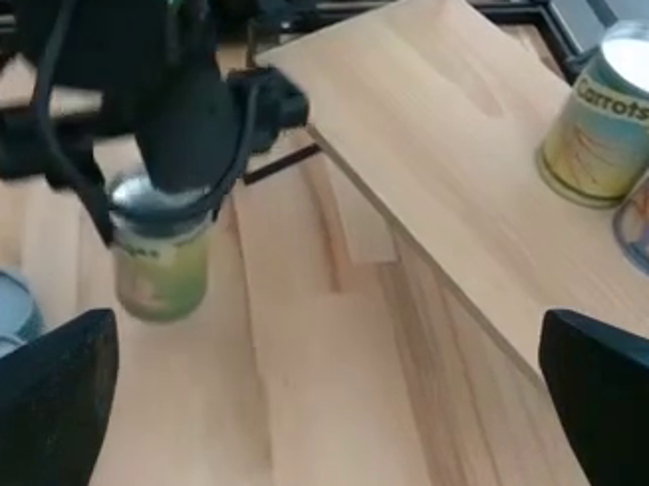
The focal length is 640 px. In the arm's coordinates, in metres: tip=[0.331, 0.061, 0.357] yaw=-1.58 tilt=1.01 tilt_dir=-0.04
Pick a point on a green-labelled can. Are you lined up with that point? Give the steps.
Green-labelled can: at (161, 260)
Going straight down, the gripper lands: below the image
Gap right in the image ≈ -0.073 m
Gap up in the image ≈ 0.177 m
Image right, in the arm's axes = (cos(yaw), sin(yaw)) = (cos(-1.58), sin(-1.58)) = (-0.009, -1.000)
Image up, in the arm's axes = (-sin(yaw), cos(yaw)) = (1.000, -0.009)
Move = gap right × image right + gap up × image up = -0.073 × (-0.009, -1.000) + 0.177 × (1.000, -0.009) = (0.178, 0.071) m
Goal = tip + move = (0.331, 0.061) + (0.178, 0.071) = (0.509, 0.132) m
Length of the move = √(0.178² + 0.071²) = 0.192 m
Lined up (within 0.02 m)? 0.192 ≥ 0.02, so no
